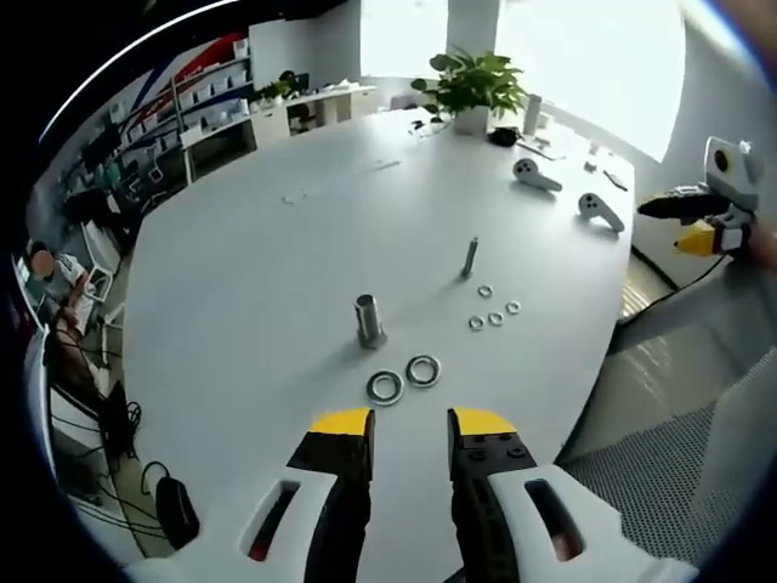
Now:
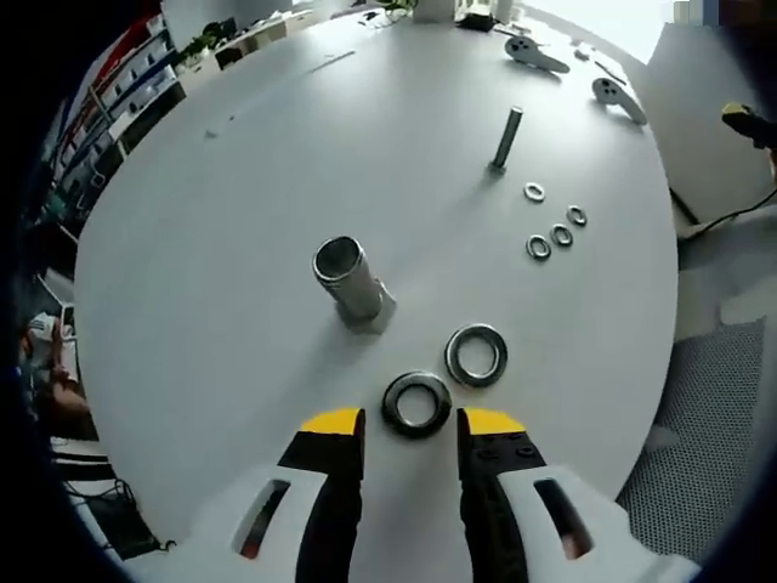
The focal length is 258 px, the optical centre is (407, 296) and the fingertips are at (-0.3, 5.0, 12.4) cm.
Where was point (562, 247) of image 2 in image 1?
[494, 325]
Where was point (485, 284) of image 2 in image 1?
[437, 337]
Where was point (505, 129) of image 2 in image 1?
[468, 252]
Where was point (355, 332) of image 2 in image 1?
[362, 346]
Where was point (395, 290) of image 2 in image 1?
[387, 331]
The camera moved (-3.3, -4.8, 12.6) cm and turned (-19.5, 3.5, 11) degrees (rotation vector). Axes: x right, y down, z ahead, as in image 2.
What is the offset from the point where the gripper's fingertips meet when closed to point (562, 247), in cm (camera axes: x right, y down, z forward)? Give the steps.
Match in image 1: (494, 325)
Lens distortion: too large to triangulate
Estimated depth ~ 15.9 cm
Right of the camera ~ 11.1 cm
Down from the camera ~ -3.5 cm
From the fingertips = (right, down, depth) - fingertips = (11.1, -3.5, 15.9) - (-0.3, 5.0, 12.4) = (11.4, -8.5, 3.5) cm
Between the fingers? no
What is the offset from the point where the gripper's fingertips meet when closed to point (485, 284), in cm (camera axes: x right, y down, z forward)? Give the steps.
Match in image 1: (437, 337)
Lens distortion: small
Corrected for the turn = (437, 337) rotated by (19.5, -3.5, -11) degrees = (420, 244)
Parallax in x = 420 - 485 = -65 px
Pixels from centre = 420 - 407 = 13 px
Depth = (focal length * move right - pixels from centre * move ahead) / parallax = (258 * (-3.3) - 13 * 12.6) / (-65) = (-851.4 - 163.8) / (-65) = -1015.2 / (-65) = 15.6 cm
Right of the camera = (x - centre x) * depth / focal length = (485 - 407) * 15.6 / 258 = 4.7 cm
Down from the camera = (y - centre y) * depth / focal length = (284 - 296) * 15.6 / 258 = -0.7 cm
From the fingertips = (right, down, depth) - fingertips = (4.7, -0.7, 15.6) - (-0.3, 5.0, 12.4) = (5.0, -5.7, 3.2) cm
Between the fingers? no
